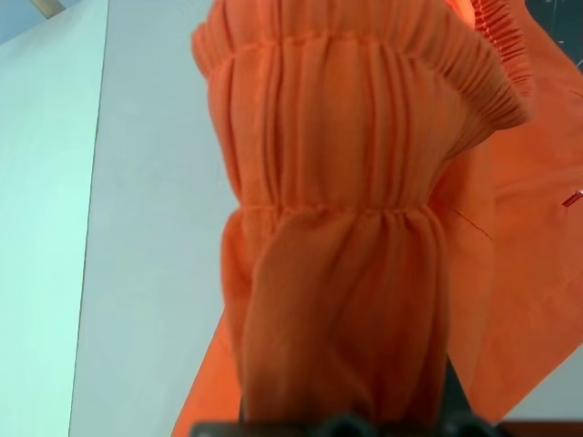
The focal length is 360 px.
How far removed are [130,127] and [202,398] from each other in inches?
12.05

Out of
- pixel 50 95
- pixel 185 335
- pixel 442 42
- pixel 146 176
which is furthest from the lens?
pixel 50 95

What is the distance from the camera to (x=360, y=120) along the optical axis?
0.08m

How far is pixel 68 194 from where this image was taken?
1.273 feet

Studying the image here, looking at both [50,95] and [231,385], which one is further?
[50,95]

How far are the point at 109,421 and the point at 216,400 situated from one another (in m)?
0.10

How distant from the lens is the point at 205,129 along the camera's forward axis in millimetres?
352

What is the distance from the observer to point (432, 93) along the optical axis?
8.3 cm

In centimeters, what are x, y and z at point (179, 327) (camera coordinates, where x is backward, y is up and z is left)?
(-26.6, -8.1, 8.1)

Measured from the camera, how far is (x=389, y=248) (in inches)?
3.19

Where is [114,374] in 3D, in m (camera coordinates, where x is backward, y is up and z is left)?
(-0.268, -0.119, 0.132)

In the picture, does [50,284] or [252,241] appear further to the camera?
[50,284]

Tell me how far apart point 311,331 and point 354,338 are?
1.0cm

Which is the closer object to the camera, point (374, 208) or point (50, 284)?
point (374, 208)

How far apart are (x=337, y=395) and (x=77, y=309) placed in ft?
1.01

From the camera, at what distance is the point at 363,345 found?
0.08 metres

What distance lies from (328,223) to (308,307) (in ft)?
0.06

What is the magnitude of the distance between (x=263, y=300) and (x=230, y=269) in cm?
2.2

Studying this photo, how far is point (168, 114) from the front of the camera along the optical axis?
387mm

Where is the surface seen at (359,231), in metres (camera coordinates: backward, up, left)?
(-0.081, -0.003, -0.016)

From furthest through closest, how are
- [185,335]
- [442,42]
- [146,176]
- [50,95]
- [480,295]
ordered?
[50,95]
[146,176]
[185,335]
[480,295]
[442,42]

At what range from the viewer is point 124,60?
47.7 centimetres

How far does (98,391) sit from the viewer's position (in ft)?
0.88
